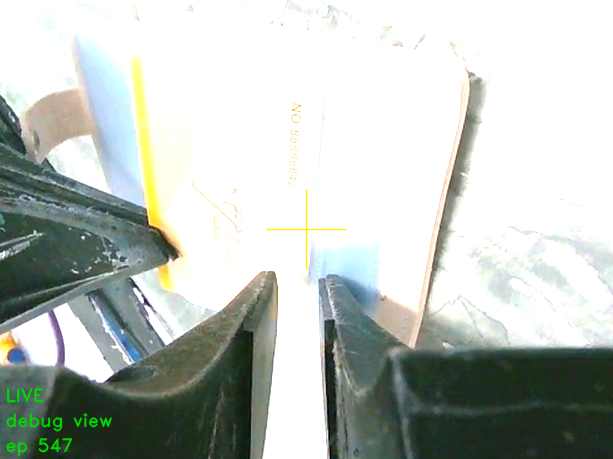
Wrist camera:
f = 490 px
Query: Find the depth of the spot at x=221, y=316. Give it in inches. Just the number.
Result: 4.2
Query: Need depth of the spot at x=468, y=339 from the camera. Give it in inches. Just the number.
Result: 4.9
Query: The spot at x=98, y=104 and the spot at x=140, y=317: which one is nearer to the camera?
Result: spot at x=98, y=104
